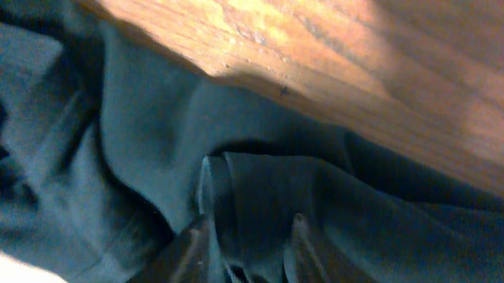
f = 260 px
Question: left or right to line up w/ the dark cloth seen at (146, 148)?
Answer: left

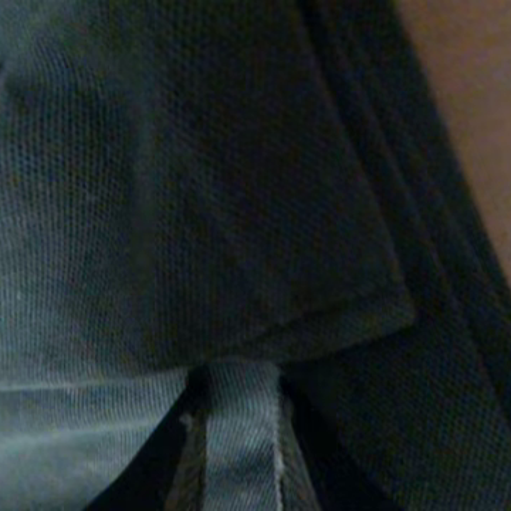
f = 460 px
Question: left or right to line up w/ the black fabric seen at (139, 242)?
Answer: left

